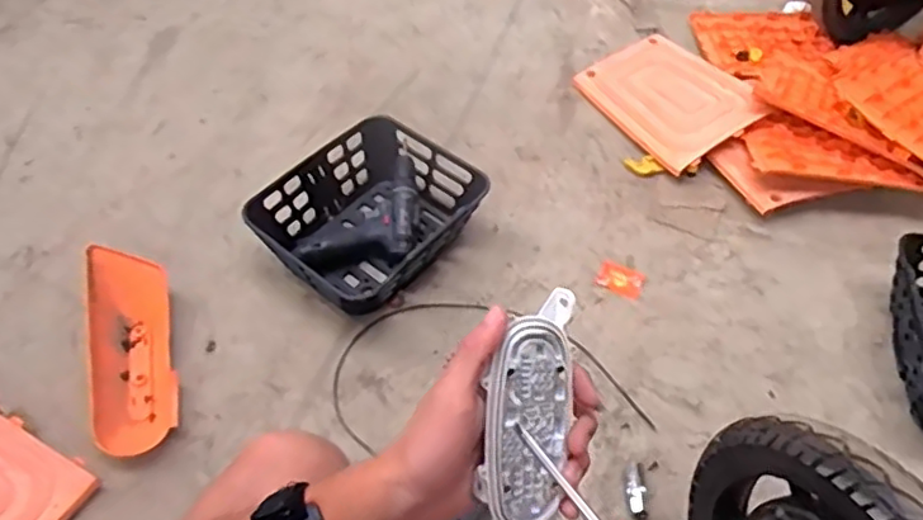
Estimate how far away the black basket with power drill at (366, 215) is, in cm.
112.4
